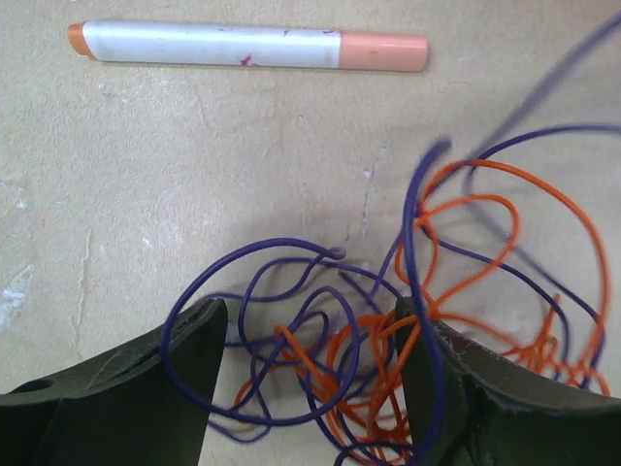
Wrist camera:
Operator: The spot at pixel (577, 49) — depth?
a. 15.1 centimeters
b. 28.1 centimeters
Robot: a
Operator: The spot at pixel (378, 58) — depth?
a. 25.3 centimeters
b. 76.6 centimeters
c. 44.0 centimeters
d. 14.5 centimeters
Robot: d
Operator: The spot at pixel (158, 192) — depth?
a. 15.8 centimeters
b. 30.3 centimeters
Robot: a
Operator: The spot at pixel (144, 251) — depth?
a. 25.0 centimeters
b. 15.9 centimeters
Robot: b
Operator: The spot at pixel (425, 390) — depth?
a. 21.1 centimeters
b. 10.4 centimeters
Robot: b
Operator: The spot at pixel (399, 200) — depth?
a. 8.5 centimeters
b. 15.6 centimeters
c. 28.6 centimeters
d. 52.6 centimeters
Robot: b
